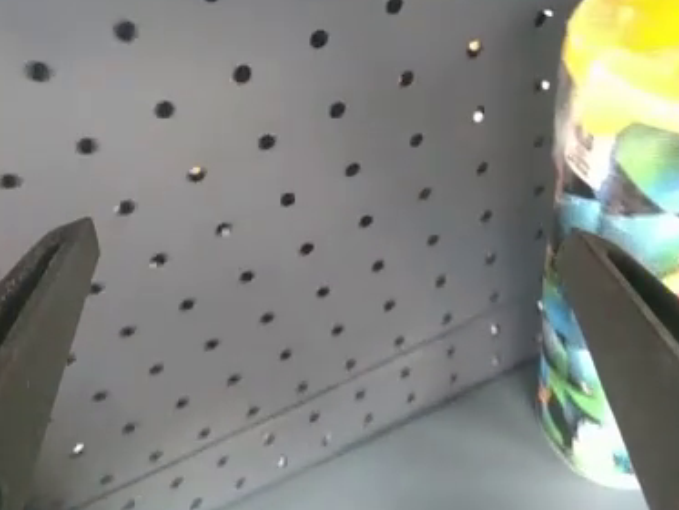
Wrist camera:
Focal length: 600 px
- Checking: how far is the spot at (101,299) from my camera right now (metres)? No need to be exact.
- 0.21 metres.
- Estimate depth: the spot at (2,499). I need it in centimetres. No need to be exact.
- 8 centimetres.
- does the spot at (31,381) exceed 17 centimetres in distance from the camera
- No.
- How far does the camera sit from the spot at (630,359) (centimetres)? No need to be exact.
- 10 centimetres.
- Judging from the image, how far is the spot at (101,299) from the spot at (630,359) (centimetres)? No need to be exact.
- 17 centimetres.
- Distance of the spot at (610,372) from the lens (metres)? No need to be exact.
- 0.11 metres.
